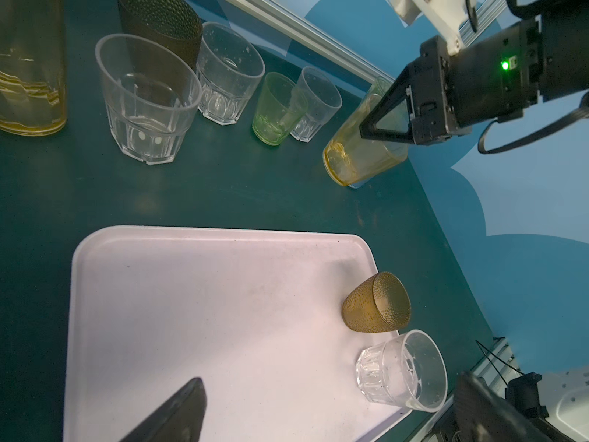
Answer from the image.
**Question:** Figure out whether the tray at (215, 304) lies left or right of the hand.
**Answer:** left

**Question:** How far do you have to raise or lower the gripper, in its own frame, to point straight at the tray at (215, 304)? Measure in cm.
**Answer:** 8.6 down

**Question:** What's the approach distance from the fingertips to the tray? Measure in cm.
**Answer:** 15.0

